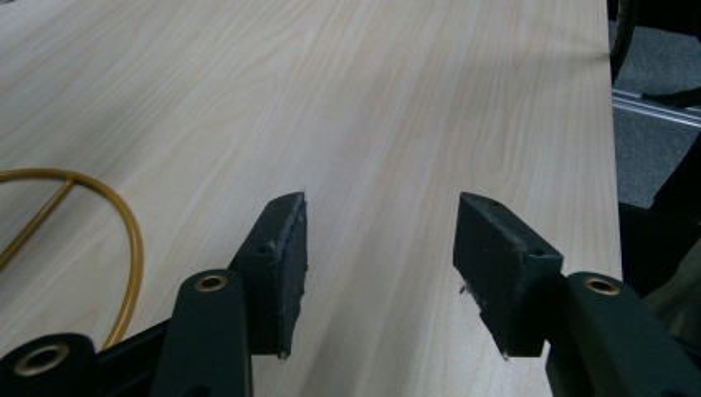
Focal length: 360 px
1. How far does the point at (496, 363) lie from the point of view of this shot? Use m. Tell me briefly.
The depth is 0.160 m.
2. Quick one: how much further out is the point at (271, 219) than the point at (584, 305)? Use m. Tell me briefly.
0.028 m behind.
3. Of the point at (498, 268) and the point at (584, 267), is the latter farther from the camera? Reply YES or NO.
YES
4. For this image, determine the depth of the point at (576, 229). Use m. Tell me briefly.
Its depth is about 0.197 m.
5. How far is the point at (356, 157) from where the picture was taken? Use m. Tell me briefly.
0.222 m or so.
